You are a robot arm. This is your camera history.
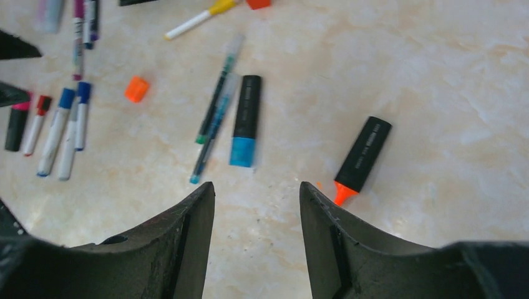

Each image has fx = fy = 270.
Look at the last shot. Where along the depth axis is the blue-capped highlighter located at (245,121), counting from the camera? 0.301m
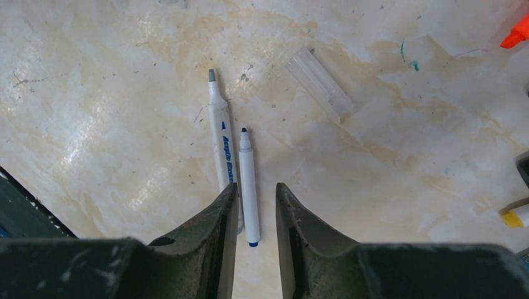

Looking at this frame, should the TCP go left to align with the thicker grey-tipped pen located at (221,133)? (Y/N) Y
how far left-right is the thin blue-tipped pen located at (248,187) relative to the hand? 0.007m left
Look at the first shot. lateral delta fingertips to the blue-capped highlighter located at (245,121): 0.017m left
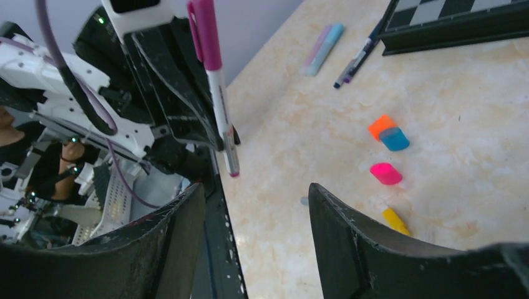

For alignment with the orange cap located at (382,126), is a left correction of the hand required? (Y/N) N
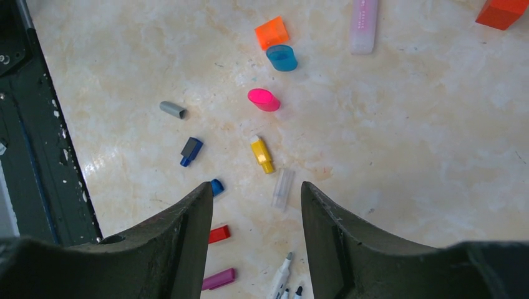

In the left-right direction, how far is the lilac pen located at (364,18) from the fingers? 0.100m right
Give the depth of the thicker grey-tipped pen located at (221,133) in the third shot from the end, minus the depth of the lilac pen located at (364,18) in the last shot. -0.091m
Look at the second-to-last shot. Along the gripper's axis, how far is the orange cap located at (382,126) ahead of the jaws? 0.171m
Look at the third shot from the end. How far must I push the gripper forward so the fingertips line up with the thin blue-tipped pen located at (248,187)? 0.017m
